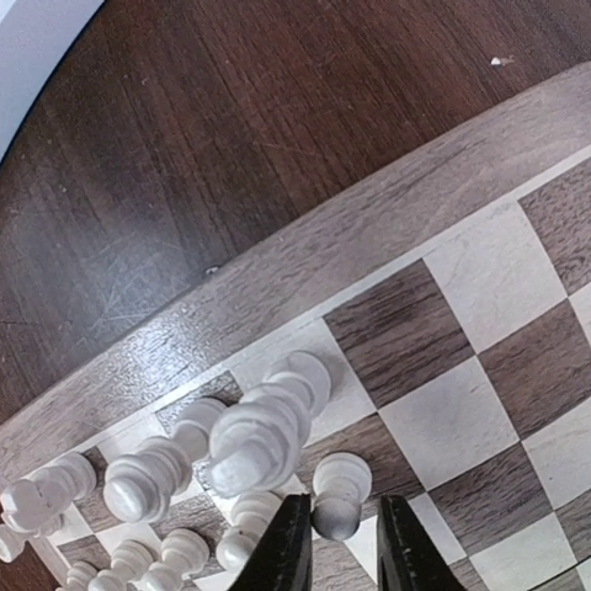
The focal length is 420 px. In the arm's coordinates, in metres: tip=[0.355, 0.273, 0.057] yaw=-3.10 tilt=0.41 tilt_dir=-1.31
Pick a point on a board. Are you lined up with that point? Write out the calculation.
Board: pixel (507, 302)
Spot straight below the gripper: (344, 516)
Error right in the picture ≈ 0.043 m
Error up in the picture ≈ 0.051 m
Picture right, in the arm's axes = (cos(yaw), sin(yaw)) = (cos(-3.10), sin(-3.10)) = (-0.999, -0.042)
Picture up, in the arm's axes = (-sin(yaw), cos(yaw)) = (0.042, -0.999)
Move = error right * picture right + error up * picture up = 0.043 * (-0.999, -0.042) + 0.051 * (0.042, -0.999) = (-0.041, -0.053) m
New position = tip + move = (0.355, 0.273) + (-0.041, -0.053) = (0.314, 0.220) m
Length of the move = sqrt((-0.041)^2 + (-0.053)^2) = 0.067 m
Lined up (within 0.02 m)? 0.067 >= 0.02, so no
